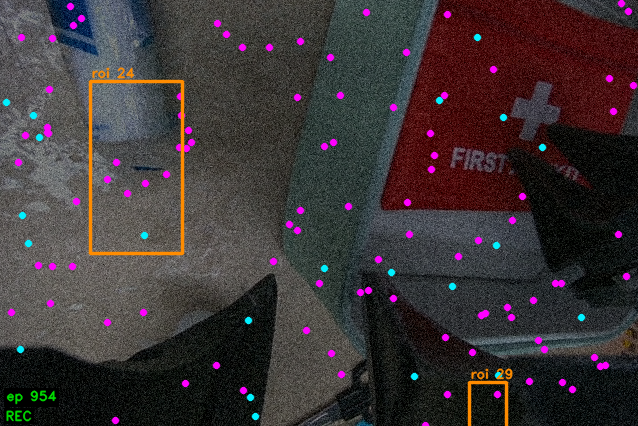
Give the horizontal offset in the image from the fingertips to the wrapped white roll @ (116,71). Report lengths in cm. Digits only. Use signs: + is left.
+7.6
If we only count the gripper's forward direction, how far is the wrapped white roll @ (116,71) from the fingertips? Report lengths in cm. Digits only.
4.9
